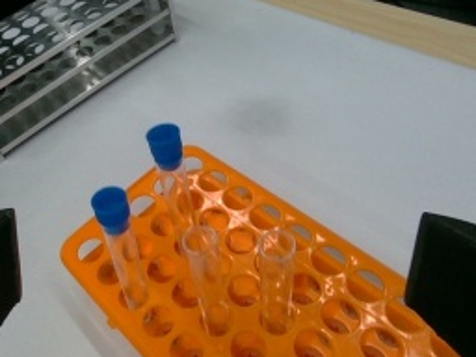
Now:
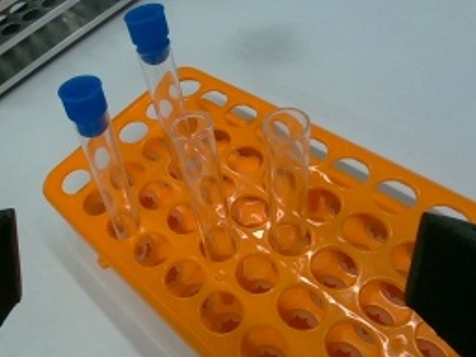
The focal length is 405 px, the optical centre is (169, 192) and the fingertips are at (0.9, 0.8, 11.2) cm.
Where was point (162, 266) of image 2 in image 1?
[167, 338]
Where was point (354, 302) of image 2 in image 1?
out of view
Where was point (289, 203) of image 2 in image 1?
[278, 296]
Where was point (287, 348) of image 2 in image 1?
out of view
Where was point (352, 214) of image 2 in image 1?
[330, 299]
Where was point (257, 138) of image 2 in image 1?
[252, 221]
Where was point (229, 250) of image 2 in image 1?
[225, 325]
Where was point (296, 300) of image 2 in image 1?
out of view
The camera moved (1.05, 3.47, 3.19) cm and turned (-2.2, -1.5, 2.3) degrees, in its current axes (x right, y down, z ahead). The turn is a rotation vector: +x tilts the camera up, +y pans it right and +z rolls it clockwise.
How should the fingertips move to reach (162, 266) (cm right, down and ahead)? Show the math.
Match in image 1: (167, 338)
Lens distortion: small
Without the rotation = (167, 338) rotated by (2.2, 1.5, -2.3) degrees = (183, 320)
Shift in y = 320 - 266 = 54 px
Pixels from centre = 320 - 192 = 128 px
Depth = (focal length * move down - pixels from centre * move ahead) / shift = (405 * 3.47 - 128 * 3.19) / 54 = (1405.35 - 408.32) / 54 = 997.03 / 54 = 18.5 cm
Right of the camera = (x - centre x) * depth / focal length = (162 - 169) * 18.5 / 405 = -0.3 cm
Down from the camera = (y - centre y) * depth / focal length = (266 - 192) * 18.5 / 405 = 3.4 cm
From the fingertips = (right, down, depth) - fingertips = (-0.3, 3.4, 18.5) - (0.9, 0.8, 11.2) = (-1.2, 2.6, 7.3) cm
Between the fingers? no
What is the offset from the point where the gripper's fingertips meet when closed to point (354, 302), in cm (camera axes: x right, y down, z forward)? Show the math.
Match in image 1: out of view, so can't triangulate
Depth ~ 15.7 cm
Right of the camera = (x - centre x) * depth / focal length = (354 - 169) * 15.7 / 405 = 7.2 cm
Down from the camera = (y - centre y) * depth / focal length = (302 - 192) * 15.7 / 405 = 4.3 cm
From the fingertips = (right, down, depth) - fingertips = (7.2, 4.3, 15.7) - (0.9, 0.8, 11.2) = (6.3, 3.5, 4.5) cm
Between the fingers? no
